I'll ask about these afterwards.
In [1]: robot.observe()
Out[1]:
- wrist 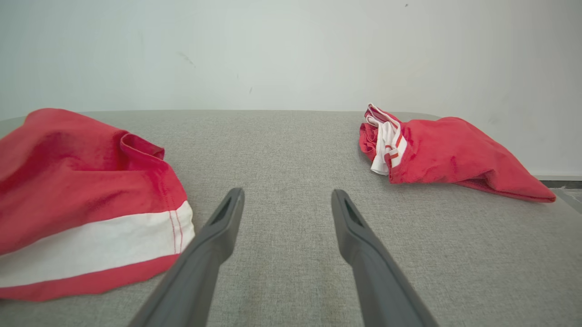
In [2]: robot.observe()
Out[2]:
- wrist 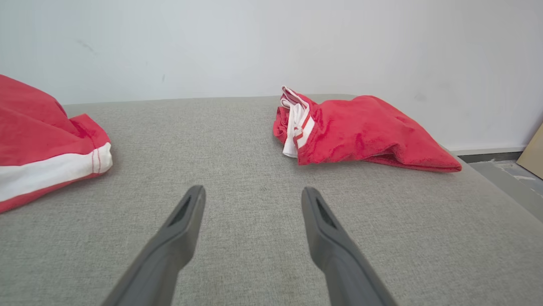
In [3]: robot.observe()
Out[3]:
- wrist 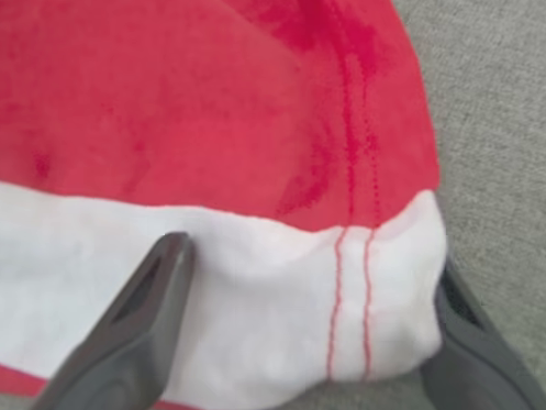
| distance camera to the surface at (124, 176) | 111 mm |
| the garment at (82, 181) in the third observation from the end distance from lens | 173 mm |
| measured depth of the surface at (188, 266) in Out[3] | 100 mm |
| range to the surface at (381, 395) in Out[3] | 98 mm |
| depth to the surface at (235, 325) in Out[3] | 95 mm |
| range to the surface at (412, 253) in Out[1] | 189 mm |
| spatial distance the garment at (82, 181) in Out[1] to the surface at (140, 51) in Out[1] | 547 mm |
